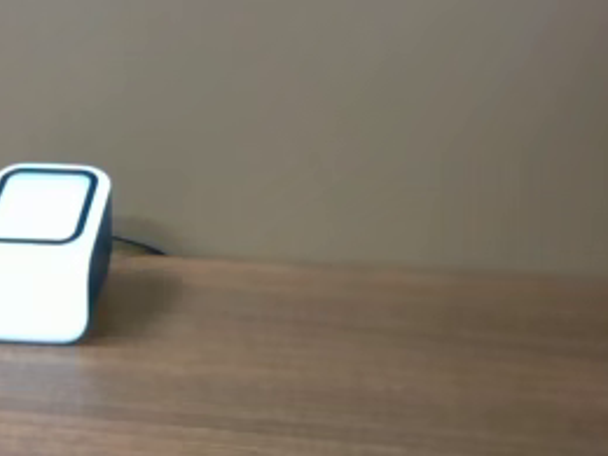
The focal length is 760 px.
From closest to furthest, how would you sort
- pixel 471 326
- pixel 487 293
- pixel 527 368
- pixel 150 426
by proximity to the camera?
1. pixel 150 426
2. pixel 527 368
3. pixel 471 326
4. pixel 487 293

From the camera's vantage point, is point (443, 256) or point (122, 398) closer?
point (122, 398)

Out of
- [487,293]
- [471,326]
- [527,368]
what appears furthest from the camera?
[487,293]

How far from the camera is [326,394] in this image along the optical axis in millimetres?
456

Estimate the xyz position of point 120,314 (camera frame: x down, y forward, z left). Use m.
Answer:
(0.062, 0.534, 0.132)

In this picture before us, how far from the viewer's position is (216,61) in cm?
57.4

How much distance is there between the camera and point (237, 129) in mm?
594

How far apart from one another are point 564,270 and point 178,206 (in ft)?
1.05

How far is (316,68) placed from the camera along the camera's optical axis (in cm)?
57.6

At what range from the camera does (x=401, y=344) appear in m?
0.52

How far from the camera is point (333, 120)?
590 mm

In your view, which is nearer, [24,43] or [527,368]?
[527,368]

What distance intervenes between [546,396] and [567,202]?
0.649 ft

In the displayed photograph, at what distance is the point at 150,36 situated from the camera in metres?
0.57

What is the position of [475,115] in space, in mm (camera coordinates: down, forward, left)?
(-83, 588, -128)

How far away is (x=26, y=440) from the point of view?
0.39 m

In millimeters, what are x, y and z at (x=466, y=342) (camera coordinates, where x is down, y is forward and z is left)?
(79, 526, -110)

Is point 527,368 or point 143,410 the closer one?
point 143,410

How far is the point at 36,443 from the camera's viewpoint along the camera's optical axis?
39.2 centimetres

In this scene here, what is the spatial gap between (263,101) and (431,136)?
5.17 inches

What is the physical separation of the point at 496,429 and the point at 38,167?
14.24 inches

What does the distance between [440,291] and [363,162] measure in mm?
117

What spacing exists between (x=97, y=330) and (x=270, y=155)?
19.4cm
